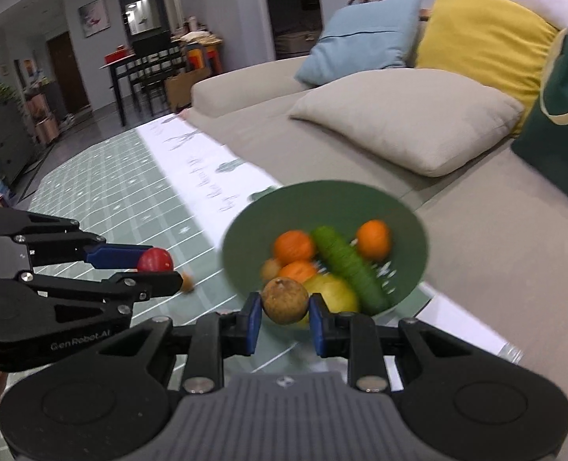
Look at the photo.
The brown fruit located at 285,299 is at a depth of 0.133 m.
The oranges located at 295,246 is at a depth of 0.321 m.
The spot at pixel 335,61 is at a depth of 0.896 m.
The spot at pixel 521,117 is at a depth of 0.488 m.
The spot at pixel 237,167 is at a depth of 0.562 m.
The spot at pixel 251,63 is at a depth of 2.261 m.
